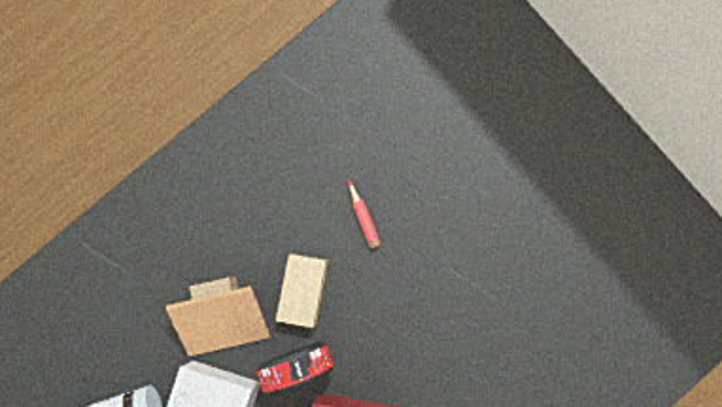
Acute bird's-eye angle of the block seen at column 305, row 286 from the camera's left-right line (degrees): 79
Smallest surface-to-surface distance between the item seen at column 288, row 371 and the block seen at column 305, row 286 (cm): 1.9
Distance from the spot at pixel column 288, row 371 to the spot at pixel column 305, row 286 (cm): 10.8
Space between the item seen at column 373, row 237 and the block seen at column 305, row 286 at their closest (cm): 5.4
